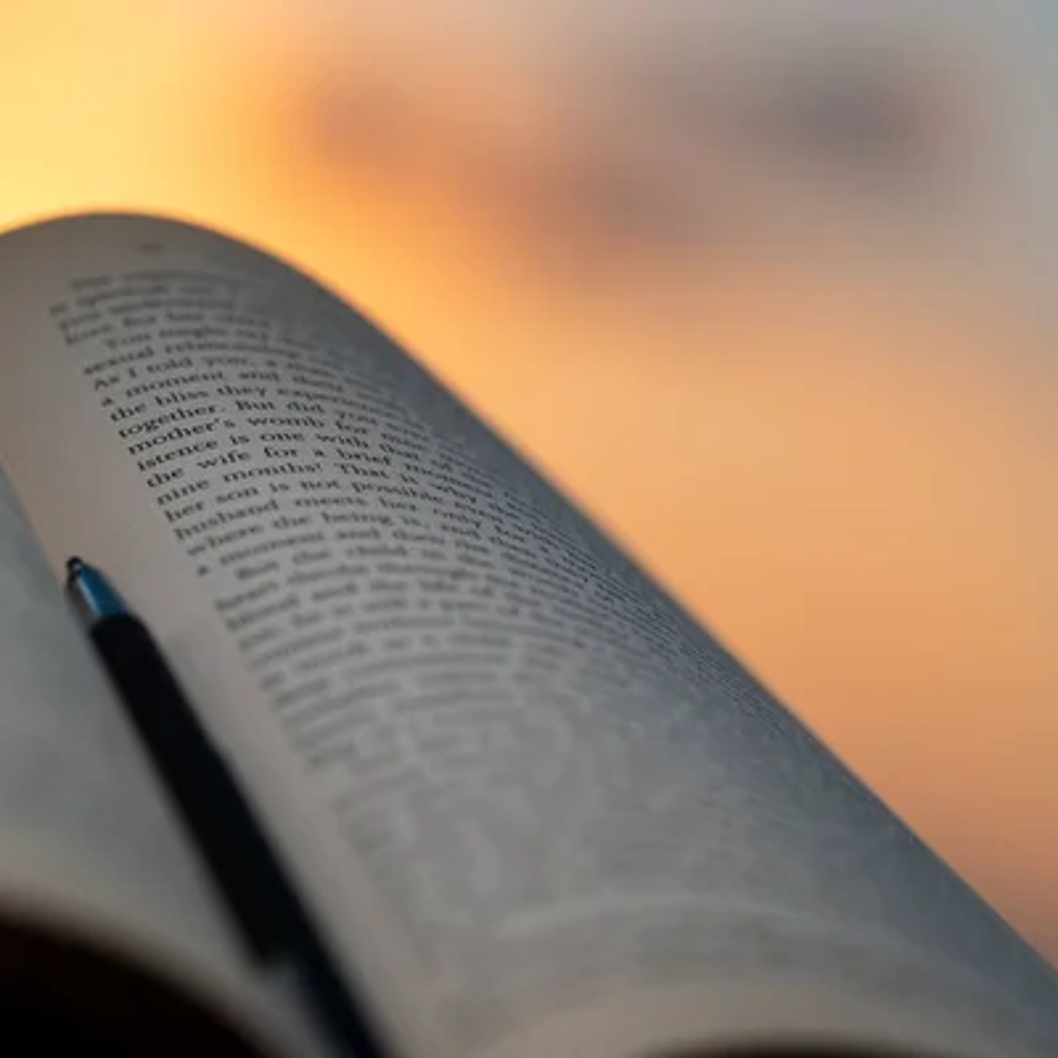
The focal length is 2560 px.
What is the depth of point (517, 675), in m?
0.415
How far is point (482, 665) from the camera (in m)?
0.414
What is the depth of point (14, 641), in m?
0.377
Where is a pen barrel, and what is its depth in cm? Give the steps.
Position in the image: (197, 781)
Edges: (112, 614), (284, 945)
Size in pixels = √((284 − 112)² + (945 − 614)²) = 373 px
True size ≈ 5.5 cm
Depth = focal length × true size / size in pixels = 2560 × 5.5 / 373 = 37.7 cm
